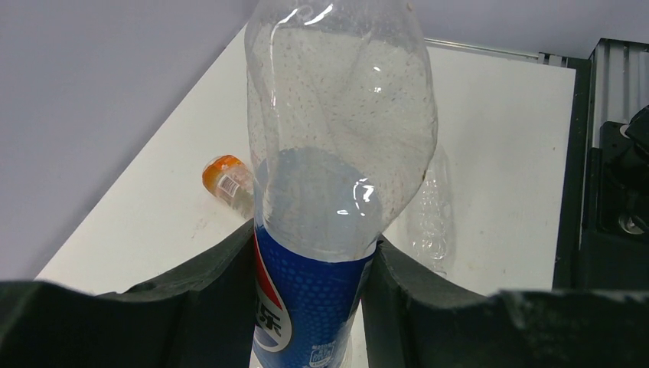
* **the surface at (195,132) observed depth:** 0.631 metres.
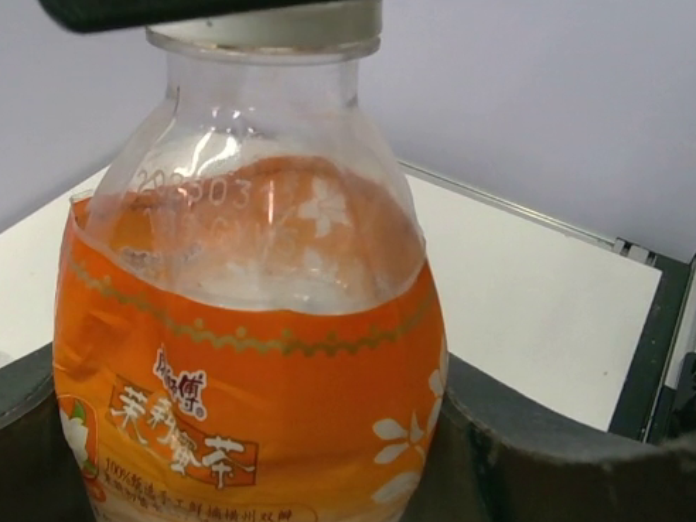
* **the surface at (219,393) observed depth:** 0.070 metres.
